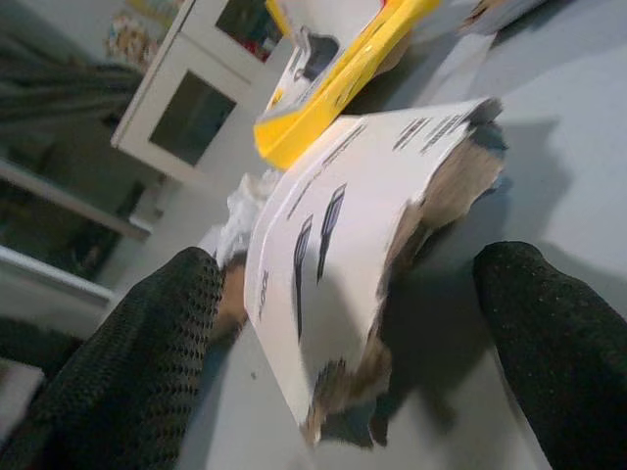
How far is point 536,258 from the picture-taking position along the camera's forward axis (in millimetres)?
81

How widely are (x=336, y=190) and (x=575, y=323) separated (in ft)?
0.24

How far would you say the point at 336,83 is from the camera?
16.9cm

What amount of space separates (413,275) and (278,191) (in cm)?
8.2

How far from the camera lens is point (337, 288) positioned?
0.10m

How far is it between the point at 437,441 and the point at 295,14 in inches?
10.19

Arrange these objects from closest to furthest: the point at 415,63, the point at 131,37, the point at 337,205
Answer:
the point at 337,205
the point at 415,63
the point at 131,37

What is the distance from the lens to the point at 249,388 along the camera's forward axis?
17.7cm

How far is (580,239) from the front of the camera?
8.8 centimetres

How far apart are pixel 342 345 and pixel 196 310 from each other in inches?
1.27

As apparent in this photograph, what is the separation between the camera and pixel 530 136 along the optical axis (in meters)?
0.11

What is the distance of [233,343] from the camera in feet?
0.70

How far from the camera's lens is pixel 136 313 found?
2.71 inches

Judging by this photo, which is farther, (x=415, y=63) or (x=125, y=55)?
(x=125, y=55)

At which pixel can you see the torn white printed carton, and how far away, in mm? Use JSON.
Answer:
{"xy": [362, 246], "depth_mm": 89}

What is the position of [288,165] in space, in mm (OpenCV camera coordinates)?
(-13, -35, 190)

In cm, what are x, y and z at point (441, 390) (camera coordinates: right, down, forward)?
(3.0, 3.7, 9.6)

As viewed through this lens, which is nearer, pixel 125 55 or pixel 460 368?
pixel 460 368
